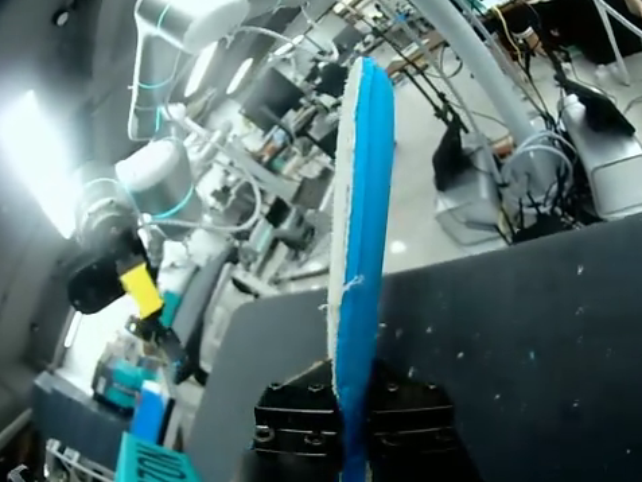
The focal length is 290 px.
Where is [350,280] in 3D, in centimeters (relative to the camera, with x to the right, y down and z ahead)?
(0.8, 1.1, 7.6)

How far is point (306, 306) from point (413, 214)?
1.330m

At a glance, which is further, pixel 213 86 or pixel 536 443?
pixel 213 86

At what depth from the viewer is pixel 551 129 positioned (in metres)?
0.687

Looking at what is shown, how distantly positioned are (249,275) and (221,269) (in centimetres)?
16.1

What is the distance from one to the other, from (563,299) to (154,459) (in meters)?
0.644

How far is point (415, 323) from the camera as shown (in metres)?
0.224

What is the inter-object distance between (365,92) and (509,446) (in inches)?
7.43

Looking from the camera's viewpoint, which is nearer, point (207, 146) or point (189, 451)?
point (189, 451)

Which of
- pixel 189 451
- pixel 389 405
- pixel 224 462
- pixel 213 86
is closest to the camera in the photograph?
pixel 389 405

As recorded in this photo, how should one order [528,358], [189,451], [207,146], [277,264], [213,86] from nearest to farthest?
[528,358], [189,451], [207,146], [277,264], [213,86]

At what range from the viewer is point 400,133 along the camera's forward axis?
7.862 ft

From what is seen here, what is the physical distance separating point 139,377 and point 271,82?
2239 millimetres

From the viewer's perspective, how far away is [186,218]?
0.451 meters

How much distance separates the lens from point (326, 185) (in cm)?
207.7

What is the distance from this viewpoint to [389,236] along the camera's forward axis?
1.651 m

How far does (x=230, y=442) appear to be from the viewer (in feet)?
1.140

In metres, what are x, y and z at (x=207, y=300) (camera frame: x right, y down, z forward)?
(-0.507, 0.256, 1.177)

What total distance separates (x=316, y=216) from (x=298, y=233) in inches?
17.12

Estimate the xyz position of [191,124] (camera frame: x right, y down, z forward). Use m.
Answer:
(-0.968, -0.860, 1.826)

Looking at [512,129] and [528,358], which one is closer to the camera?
[528,358]

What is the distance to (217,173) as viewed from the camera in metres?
3.972

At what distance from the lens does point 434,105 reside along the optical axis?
1.058 meters
